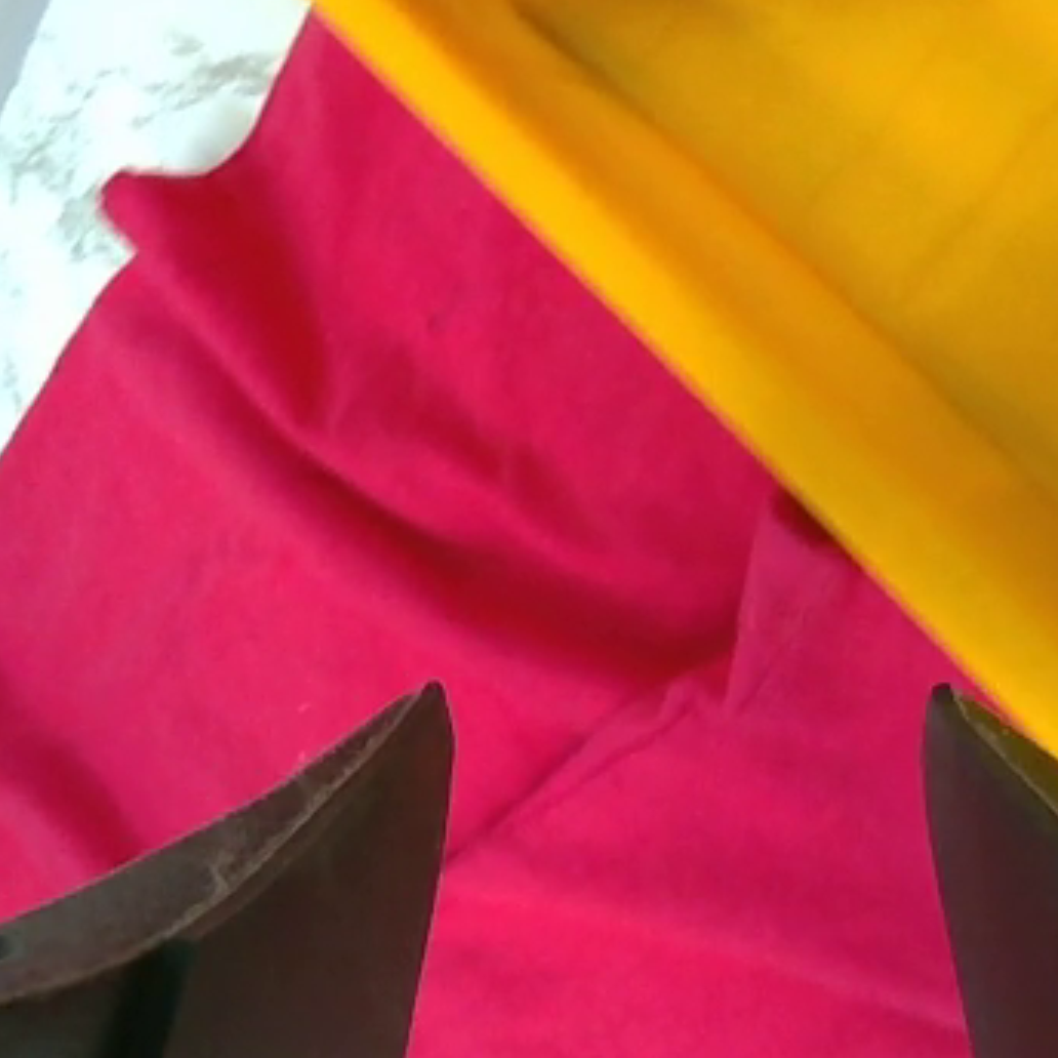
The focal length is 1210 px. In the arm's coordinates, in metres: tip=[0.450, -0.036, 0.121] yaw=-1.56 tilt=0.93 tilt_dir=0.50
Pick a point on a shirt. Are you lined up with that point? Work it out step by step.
Shirt: pixel (336, 527)
Spot straight below the gripper: (969, 626)
Offset right in the image ~ -0.160 m
Offset up in the image ~ 0.018 m
Image right, in the arm's axes = (cos(yaw), sin(yaw)) = (cos(-1.56), sin(-1.56)) = (0.011, -1.000)
Image up, in the arm's axes = (-sin(yaw), cos(yaw)) = (1.000, 0.011)
Move = offset right * image right + offset up * image up = -0.160 * (0.011, -1.000) + 0.018 * (1.000, 0.011) = (0.016, 0.160) m
Goal = tip + move = (0.450, -0.036) + (0.016, 0.160) = (0.466, 0.124) m
Length of the move = sqrt(0.016**2 + 0.160**2) = 0.161 m
Lined up (within 0.02 m)? 0.161 >= 0.02, so no
